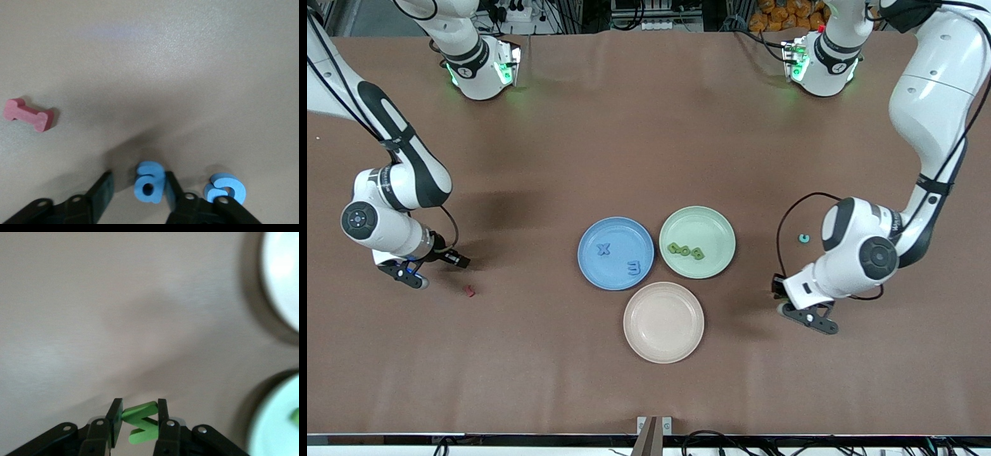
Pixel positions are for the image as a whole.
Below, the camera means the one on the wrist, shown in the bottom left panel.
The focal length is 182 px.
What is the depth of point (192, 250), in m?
0.20
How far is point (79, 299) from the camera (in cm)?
18.7
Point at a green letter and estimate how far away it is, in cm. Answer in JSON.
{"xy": [142, 419], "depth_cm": 14.6}
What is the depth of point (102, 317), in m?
0.19
